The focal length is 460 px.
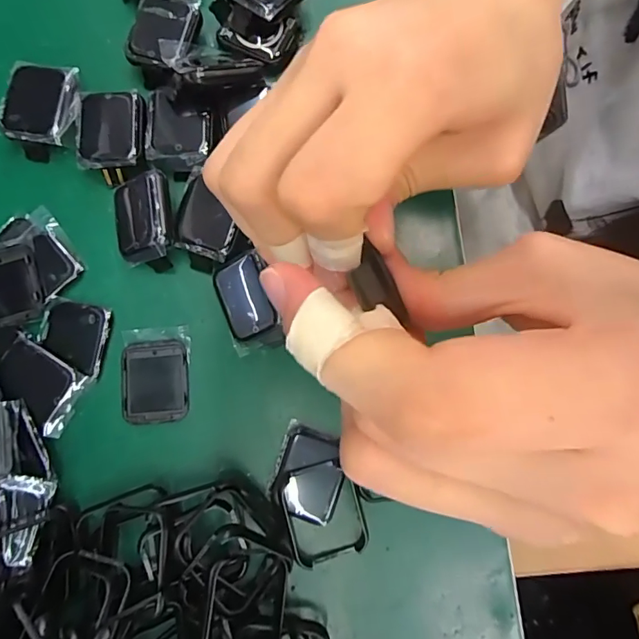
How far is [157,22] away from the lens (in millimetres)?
237

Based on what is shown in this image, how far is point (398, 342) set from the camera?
86mm

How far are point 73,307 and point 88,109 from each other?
0.106 m

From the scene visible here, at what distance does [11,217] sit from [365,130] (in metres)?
0.225

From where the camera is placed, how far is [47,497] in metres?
0.214

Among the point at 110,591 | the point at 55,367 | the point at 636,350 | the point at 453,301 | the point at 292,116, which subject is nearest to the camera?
the point at 636,350

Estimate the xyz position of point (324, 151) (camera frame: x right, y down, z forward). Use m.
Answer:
(0.001, -0.037, 0.098)

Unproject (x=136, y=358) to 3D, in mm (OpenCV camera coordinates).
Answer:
(-94, 19, 237)

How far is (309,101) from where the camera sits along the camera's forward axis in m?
0.108

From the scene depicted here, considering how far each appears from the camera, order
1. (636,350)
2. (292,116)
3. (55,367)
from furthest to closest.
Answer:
(55,367), (292,116), (636,350)

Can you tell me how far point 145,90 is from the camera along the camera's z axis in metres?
0.249

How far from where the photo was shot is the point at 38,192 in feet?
0.785

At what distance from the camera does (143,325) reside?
0.236 metres

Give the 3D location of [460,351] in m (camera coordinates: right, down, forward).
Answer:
(0.025, 0.005, 0.086)

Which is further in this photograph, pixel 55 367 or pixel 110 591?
pixel 55 367

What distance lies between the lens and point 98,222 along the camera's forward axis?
0.242 metres

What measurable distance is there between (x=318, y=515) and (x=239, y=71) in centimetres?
22.4

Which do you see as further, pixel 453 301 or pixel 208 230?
pixel 208 230

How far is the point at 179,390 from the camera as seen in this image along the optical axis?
237 mm

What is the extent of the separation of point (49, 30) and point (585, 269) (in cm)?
31.2

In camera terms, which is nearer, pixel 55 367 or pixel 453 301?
pixel 453 301

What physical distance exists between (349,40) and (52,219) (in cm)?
20.0

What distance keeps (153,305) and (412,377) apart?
191 mm
